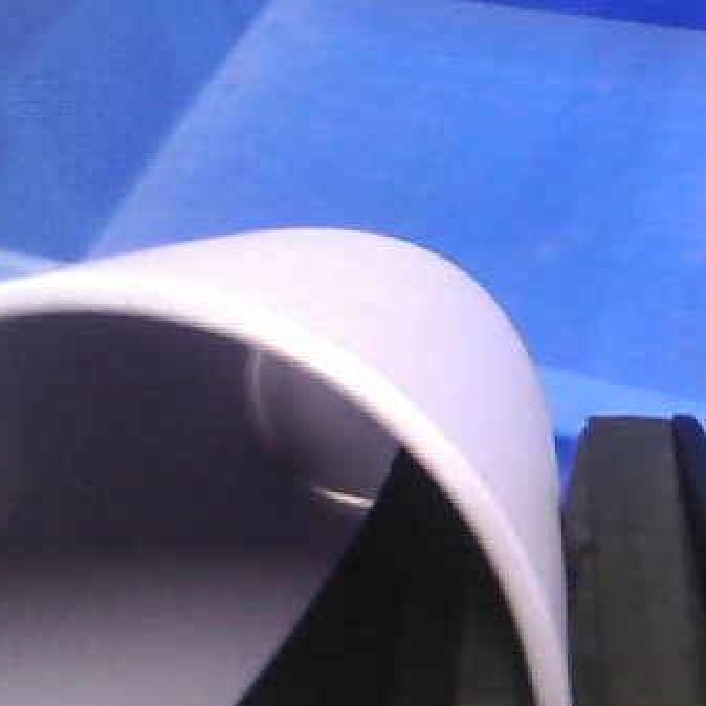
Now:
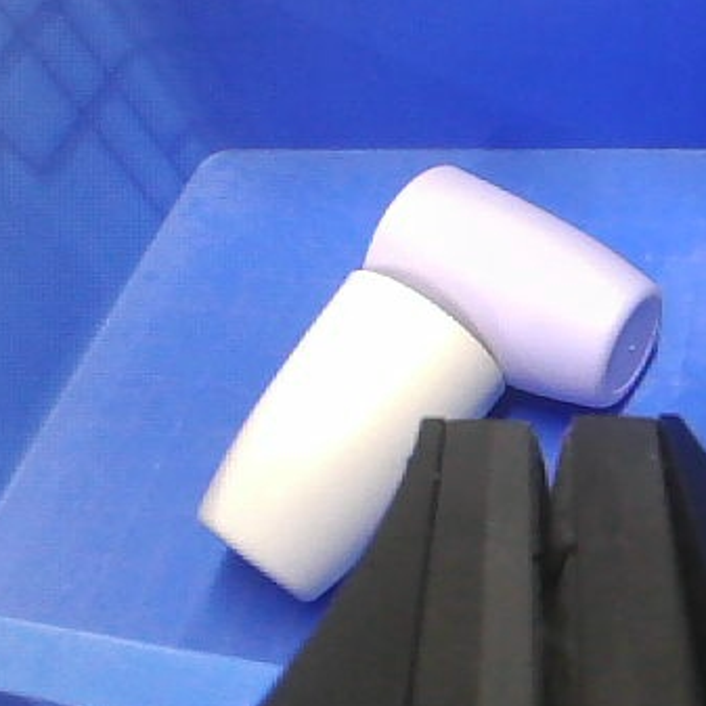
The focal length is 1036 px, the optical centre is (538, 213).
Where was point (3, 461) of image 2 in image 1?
[87, 234]
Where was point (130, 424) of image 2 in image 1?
[213, 218]
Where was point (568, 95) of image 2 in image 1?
out of view
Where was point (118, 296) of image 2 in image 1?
[197, 100]
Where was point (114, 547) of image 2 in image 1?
hidden
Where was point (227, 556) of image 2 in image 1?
hidden
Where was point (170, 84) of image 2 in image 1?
out of view
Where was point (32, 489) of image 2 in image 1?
hidden
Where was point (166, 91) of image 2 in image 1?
out of view
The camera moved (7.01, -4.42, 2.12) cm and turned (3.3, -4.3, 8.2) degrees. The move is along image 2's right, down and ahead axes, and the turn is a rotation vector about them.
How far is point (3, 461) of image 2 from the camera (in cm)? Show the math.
Same point in image 1: (87, 234)
Lens distortion: small
Without the rotation = (87, 234) rotated by (-3.3, 4.3, -8.2) degrees = (186, 349)
Disparity in x = 186 − 3 = 183 px
Pixels from centre = 186 − 538 = -352 px
Depth = (focal length × move right − pixels from centre × move ahead) / disparity = (1036 × 7.01 − (-352) × 2.12) / 183 = (7262.36 − (-746.24)) / 183 = 8008.6 / 183 = 43.8 cm
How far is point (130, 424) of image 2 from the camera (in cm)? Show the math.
Same point in image 1: (213, 218)
Lens distortion: small
Without the rotation = (213, 218) rotated by (-3.3, 4.3, -8.2) degrees = (304, 317)
Disparity in x = 304 − 130 = 174 px
Pixels from centre = 304 − 538 = -234 px
Depth = (focal length × move right − pixels from centre × move ahead) / disparity = (1036 × 7.01 − (-234) × 2.12) / 174 = (7262.36 − (-496.08)) / 174 = 7758.44 / 174 = 44.6 cm
